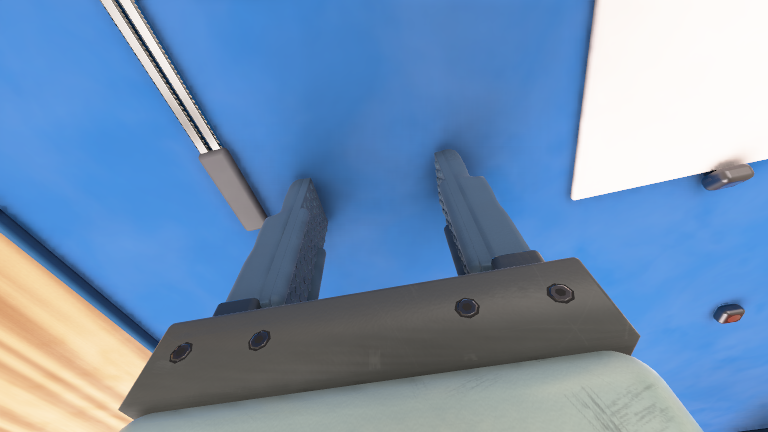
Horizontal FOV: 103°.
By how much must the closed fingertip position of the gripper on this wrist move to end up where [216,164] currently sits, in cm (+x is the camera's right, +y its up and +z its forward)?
(-7.2, 1.0, -1.6)

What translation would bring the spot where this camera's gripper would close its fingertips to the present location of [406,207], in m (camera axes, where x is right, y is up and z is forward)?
(0.015, -0.009, 0.007)

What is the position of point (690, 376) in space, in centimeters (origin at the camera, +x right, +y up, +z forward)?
(27.7, -14.5, 27.7)

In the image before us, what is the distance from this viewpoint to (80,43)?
0.370ft

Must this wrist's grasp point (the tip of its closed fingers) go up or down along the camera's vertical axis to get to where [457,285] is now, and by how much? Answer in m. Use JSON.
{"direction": "down", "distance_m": 0.028}

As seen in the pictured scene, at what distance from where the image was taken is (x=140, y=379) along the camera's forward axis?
2.45 inches

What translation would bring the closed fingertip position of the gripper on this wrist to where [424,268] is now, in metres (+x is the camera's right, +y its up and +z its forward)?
(0.028, -0.045, 0.033)

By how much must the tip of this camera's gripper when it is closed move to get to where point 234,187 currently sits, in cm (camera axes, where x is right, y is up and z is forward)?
(-6.7, 0.0, -0.9)

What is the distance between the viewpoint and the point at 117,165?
141mm

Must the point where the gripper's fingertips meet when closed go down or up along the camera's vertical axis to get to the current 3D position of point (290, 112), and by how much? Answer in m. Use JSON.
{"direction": "up", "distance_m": 0.031}

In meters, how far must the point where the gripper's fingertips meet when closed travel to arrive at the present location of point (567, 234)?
0.112

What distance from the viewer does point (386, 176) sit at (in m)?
0.149

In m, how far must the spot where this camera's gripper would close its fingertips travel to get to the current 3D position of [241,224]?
0.075

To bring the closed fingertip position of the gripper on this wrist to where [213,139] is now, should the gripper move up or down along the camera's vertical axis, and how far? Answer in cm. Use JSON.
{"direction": "up", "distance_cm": 2.0}

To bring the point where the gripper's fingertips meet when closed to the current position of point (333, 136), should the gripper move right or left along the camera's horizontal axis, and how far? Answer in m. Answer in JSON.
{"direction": "left", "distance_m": 0.019}

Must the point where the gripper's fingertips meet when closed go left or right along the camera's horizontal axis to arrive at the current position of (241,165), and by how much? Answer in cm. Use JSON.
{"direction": "left", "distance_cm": 6.3}

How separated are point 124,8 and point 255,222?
0.093 meters

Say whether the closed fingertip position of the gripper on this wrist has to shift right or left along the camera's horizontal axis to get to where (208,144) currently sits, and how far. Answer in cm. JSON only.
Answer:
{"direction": "left", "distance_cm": 7.5}
